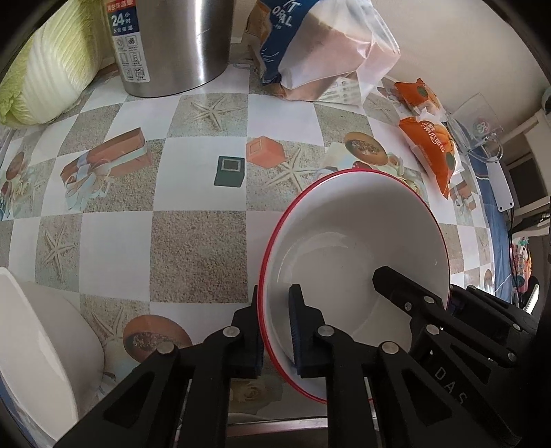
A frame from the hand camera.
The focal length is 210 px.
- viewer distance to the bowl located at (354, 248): 5.6 inches
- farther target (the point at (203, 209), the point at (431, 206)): the point at (431, 206)
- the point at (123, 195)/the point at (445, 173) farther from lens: the point at (445, 173)
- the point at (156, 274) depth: 4.7 inches
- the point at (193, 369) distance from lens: 2.4 inches
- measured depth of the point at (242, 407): 4.4 inches
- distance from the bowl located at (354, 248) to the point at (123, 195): 6.8 inches
